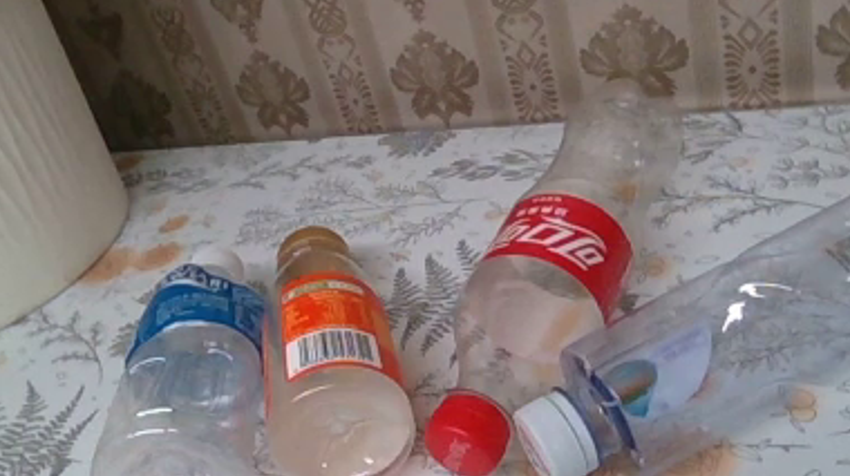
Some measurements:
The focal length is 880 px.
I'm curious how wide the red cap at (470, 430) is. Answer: Width-wise, the red cap at (470, 430) comes in at 0.029 m.
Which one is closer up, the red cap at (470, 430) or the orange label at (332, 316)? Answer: Of the two, the red cap at (470, 430) and the orange label at (332, 316), the one nearest the camera is the red cap.
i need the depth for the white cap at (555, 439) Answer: The white cap at (555, 439) sits 0.306 m from the camera.
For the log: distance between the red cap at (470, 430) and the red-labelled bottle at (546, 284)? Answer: From the red cap at (470, 430) to the red-labelled bottle at (546, 284) it is 0.072 m.
